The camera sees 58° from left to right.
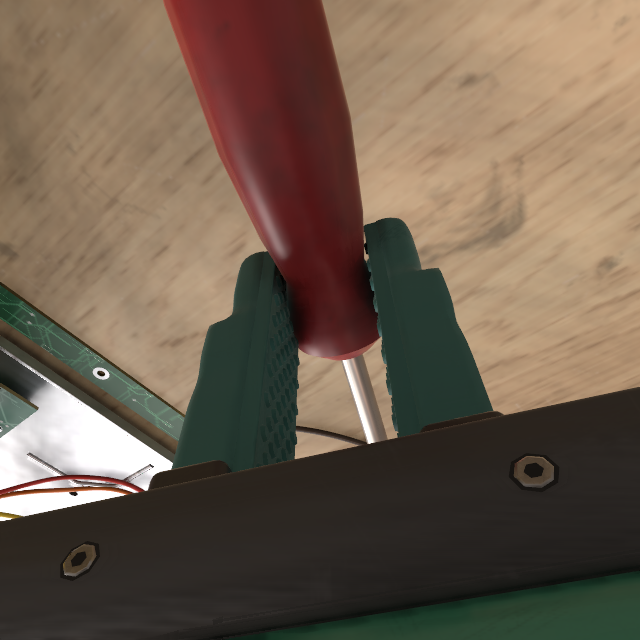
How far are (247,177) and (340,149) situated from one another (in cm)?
2.0

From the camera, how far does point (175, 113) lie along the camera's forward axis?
0.189 metres

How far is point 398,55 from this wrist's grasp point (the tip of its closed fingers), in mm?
73

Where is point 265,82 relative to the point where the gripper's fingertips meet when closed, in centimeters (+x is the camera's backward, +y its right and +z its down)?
(4.5, -1.3, -3.0)

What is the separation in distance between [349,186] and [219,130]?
0.029m

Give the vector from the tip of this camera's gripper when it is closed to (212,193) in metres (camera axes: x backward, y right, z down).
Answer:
(-0.054, -0.041, -0.031)

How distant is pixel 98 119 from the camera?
0.191 m

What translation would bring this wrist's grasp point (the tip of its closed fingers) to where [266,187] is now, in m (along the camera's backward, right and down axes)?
(0.034, -0.014, -0.013)

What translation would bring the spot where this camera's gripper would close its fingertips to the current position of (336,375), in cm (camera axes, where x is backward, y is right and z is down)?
(-10.6, 0.5, 3.8)

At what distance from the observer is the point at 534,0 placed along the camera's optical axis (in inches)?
6.46

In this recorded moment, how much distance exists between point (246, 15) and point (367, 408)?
0.098 meters

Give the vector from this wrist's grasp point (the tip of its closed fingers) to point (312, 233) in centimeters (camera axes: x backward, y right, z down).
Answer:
(2.9, -0.4, -0.5)

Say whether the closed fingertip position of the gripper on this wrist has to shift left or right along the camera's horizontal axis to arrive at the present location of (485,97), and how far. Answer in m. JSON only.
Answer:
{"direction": "right", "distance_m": 0.049}

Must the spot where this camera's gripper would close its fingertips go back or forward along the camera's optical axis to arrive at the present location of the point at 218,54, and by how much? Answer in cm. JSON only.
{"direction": "back", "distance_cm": 4.6}

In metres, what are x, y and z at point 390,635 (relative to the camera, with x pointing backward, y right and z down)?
(-0.048, 0.006, 0.026)

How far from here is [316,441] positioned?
287 millimetres

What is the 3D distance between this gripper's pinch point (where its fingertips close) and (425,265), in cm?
7.8

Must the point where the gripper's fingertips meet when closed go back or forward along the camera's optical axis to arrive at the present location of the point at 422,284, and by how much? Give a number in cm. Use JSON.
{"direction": "back", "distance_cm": 3.8}

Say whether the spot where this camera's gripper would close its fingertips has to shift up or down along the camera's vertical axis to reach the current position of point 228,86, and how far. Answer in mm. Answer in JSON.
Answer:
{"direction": "up", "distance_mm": 30}

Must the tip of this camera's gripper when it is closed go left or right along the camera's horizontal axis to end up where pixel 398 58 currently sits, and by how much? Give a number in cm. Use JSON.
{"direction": "right", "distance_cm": 2.1}
